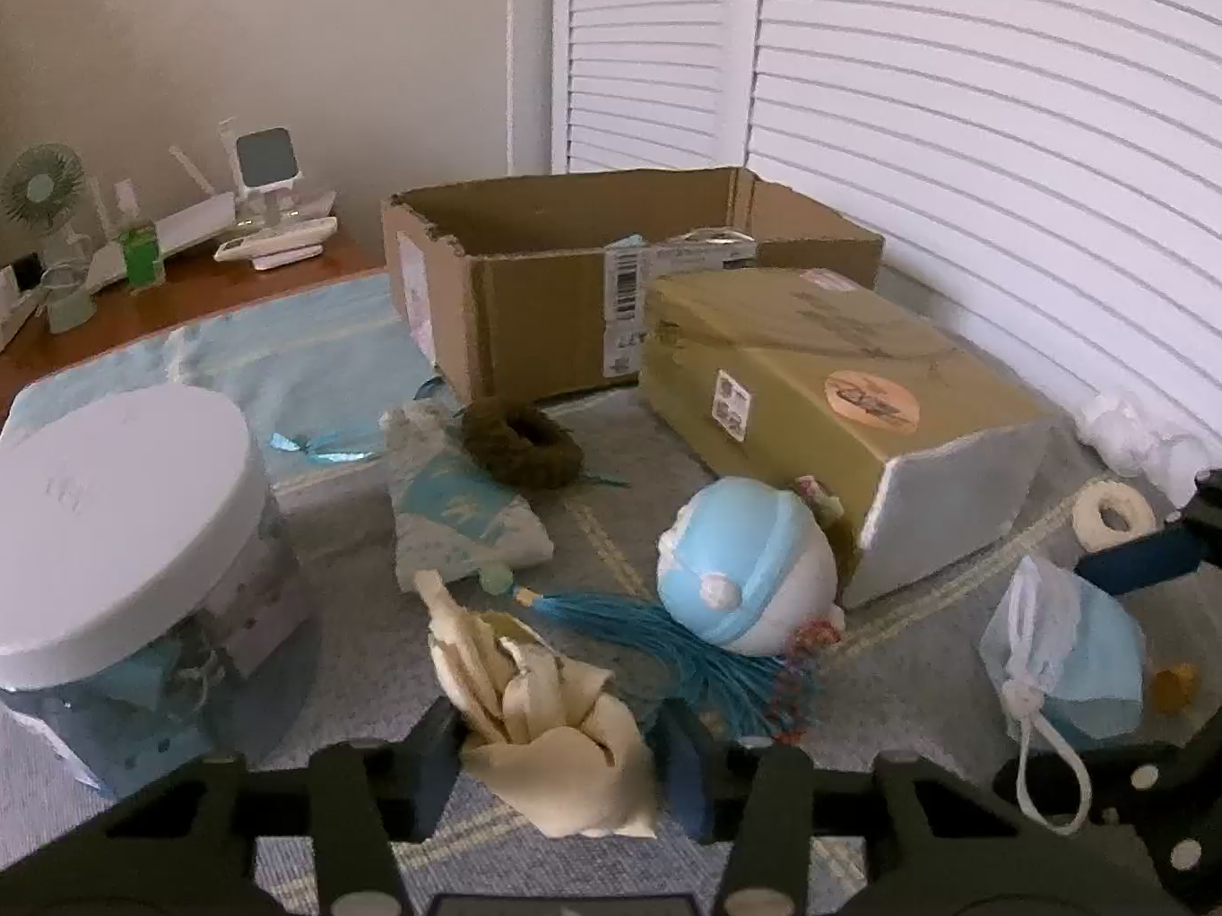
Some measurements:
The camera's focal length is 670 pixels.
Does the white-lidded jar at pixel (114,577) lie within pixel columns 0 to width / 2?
yes
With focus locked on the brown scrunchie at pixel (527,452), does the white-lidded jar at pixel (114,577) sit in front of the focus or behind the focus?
in front of the focus
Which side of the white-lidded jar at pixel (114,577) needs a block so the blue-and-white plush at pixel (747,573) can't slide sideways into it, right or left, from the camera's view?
right
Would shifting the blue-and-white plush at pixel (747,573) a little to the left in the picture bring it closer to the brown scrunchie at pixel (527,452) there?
yes
